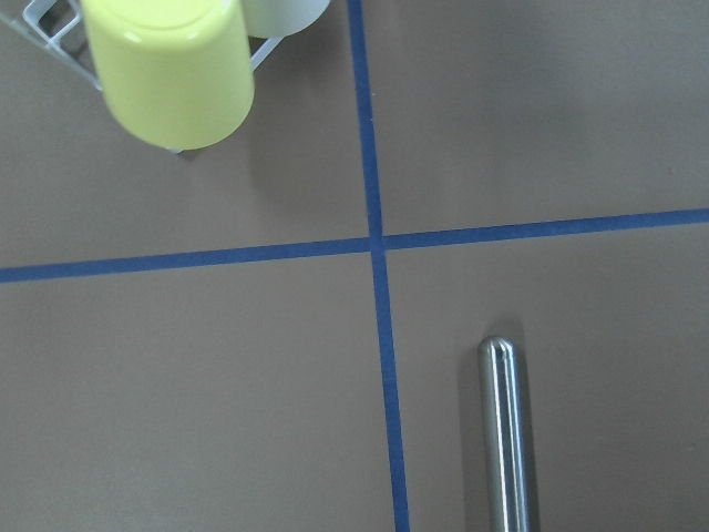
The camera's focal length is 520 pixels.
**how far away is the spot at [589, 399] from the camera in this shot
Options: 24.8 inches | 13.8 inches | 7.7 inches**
13.8 inches

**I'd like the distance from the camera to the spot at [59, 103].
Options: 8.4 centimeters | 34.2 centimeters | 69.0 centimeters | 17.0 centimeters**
34.2 centimeters

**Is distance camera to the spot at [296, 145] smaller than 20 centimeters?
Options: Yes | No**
No

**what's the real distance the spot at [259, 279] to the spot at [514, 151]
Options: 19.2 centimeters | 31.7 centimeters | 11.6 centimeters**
19.2 centimeters

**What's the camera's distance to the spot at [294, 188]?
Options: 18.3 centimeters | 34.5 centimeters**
34.5 centimeters

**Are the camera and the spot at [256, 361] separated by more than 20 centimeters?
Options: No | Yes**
Yes

